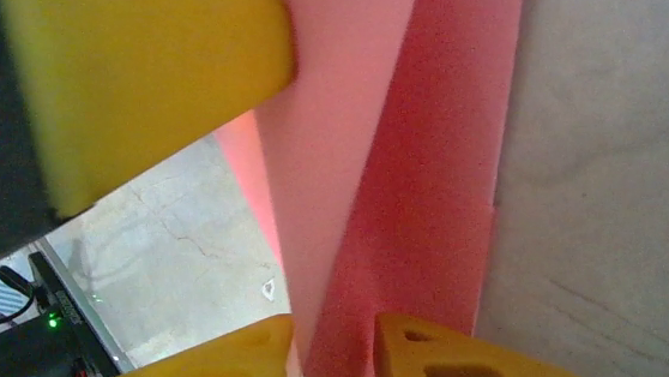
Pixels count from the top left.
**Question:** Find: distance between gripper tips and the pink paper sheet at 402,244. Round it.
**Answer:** 2 centimeters

